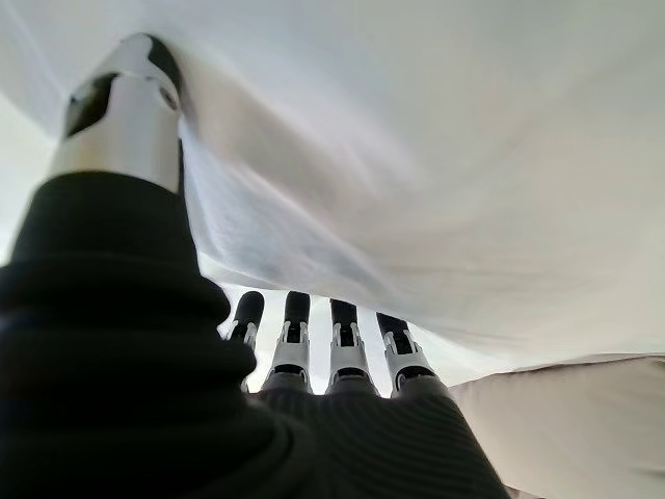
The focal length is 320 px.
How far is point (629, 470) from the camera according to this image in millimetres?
409

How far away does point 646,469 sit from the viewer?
1.300 feet
